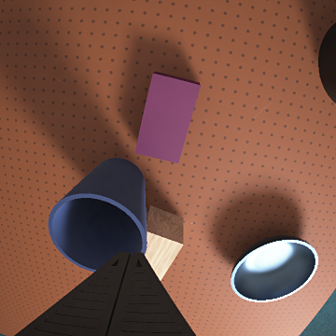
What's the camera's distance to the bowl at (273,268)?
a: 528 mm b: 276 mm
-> b
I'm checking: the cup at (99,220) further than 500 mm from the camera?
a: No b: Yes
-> a
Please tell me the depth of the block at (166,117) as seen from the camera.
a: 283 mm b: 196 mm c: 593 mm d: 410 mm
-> b
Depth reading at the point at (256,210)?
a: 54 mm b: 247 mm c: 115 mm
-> b
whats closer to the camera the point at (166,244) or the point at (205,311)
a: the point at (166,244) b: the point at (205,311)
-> a
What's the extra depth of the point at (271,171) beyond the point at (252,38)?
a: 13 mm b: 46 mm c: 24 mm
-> b
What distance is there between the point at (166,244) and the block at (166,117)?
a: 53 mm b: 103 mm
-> b
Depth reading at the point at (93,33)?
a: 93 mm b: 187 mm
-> b
